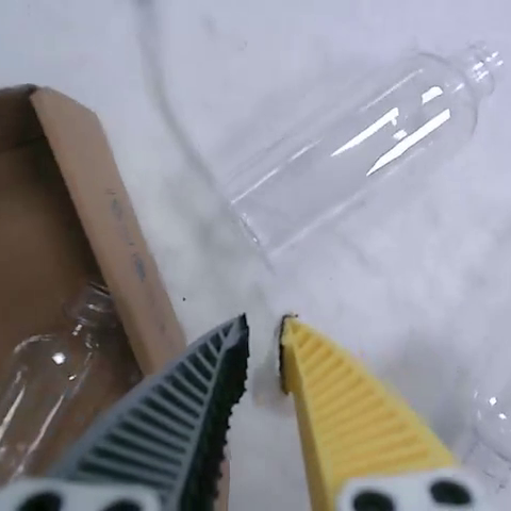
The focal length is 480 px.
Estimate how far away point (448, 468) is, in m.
0.083
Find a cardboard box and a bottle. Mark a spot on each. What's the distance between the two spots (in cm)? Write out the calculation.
Cardboard box: pixel (39, 218), depth ~ 17.1 cm
Bottle: pixel (413, 114), depth ~ 16.7 cm
Gap across the image ~ 13.5 cm
Depth gap = 17.1 - 16.7 = 0.4 cm
Total distance = sqrt(gap across the image**2 + depth gap**2) = sqrt(13.5**2 + 0.4**2) = 13.5 cm
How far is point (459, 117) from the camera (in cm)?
16.9
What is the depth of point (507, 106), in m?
0.170
